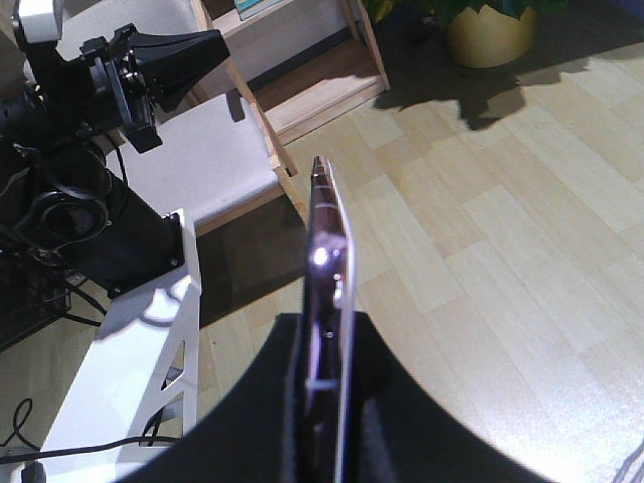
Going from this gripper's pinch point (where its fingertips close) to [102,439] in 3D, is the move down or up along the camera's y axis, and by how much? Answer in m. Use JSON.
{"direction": "down", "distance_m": 0.161}

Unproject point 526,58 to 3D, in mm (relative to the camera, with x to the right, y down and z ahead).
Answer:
(675, -560, 1664)

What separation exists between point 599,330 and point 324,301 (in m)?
1.196

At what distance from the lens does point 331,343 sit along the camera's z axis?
8.3cm

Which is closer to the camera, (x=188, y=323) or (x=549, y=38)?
(x=188, y=323)

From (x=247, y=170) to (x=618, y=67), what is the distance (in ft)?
3.870

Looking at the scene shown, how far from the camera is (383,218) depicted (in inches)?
58.35

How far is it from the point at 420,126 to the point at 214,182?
2.601 ft

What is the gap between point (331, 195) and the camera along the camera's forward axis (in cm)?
12.2

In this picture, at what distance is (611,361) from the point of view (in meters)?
1.056

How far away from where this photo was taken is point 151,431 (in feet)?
1.547

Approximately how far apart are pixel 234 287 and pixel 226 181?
48.4cm

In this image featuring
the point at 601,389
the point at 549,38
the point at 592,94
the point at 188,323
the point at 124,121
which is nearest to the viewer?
the point at 124,121

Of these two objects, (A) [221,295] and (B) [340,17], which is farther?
(B) [340,17]

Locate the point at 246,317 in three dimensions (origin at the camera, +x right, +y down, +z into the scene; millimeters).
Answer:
(-227, 265, 1453)

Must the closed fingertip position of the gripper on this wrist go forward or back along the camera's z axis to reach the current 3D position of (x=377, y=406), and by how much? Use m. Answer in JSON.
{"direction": "back", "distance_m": 0.043}

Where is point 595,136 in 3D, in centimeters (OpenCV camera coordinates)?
(75.8, -25.4, 140.0)

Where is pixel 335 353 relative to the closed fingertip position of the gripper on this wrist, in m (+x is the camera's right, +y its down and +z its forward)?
(0.002, -0.009, -0.038)

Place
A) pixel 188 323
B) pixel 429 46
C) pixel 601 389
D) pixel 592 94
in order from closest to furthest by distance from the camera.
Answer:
1. pixel 188 323
2. pixel 601 389
3. pixel 592 94
4. pixel 429 46

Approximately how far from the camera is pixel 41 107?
388mm

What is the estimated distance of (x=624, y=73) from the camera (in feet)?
4.888

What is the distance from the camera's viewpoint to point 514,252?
128.0 cm

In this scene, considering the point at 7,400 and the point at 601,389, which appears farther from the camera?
the point at 7,400

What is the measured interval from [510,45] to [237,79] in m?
0.904

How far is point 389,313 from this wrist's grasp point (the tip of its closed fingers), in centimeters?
120.3

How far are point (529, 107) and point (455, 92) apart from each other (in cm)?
25.5

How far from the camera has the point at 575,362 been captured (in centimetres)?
108.0
